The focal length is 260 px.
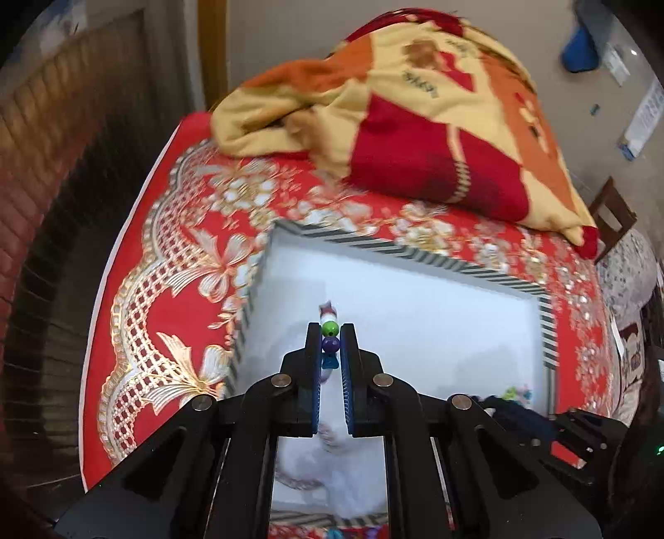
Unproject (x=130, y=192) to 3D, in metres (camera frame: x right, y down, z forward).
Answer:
(-0.333, -0.134, 0.322)

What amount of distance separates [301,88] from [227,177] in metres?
0.135

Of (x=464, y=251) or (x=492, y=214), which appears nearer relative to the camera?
(x=464, y=251)

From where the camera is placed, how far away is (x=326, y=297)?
0.214m

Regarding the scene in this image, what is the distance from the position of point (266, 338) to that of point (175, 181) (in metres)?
0.204

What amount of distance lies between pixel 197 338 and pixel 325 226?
5.46 inches

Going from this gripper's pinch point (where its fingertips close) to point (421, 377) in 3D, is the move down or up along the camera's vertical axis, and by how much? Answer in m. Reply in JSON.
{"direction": "down", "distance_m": 0.057}

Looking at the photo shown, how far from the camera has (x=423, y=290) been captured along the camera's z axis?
235 mm

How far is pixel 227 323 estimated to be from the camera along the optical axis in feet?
0.631

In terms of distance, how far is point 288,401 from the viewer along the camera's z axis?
0.072 metres

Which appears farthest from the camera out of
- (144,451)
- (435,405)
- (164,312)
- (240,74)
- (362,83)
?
(240,74)

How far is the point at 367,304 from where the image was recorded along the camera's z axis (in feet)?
0.717

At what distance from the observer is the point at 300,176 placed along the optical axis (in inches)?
10.61

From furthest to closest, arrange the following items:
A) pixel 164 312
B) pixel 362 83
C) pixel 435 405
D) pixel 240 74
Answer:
pixel 240 74
pixel 362 83
pixel 164 312
pixel 435 405

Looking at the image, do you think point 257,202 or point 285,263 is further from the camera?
point 257,202

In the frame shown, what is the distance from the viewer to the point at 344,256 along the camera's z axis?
0.760 feet

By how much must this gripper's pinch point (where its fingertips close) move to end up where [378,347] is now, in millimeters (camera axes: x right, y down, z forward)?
(42, 28, 74)

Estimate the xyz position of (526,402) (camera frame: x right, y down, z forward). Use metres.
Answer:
(0.220, 0.146, 0.193)

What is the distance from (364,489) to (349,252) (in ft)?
0.683

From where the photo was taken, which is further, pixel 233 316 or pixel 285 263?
pixel 285 263

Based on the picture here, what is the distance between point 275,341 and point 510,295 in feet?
0.890

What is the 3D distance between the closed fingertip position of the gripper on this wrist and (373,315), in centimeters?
9.3

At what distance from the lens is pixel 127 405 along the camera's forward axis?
14.3 centimetres

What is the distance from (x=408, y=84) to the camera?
0.846ft

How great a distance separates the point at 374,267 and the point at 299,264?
6.9 cm

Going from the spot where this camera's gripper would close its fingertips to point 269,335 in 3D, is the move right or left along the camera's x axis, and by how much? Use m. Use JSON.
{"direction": "left", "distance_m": 0.046}

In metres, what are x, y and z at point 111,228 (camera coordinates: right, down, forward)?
(-0.339, -0.068, 0.290)
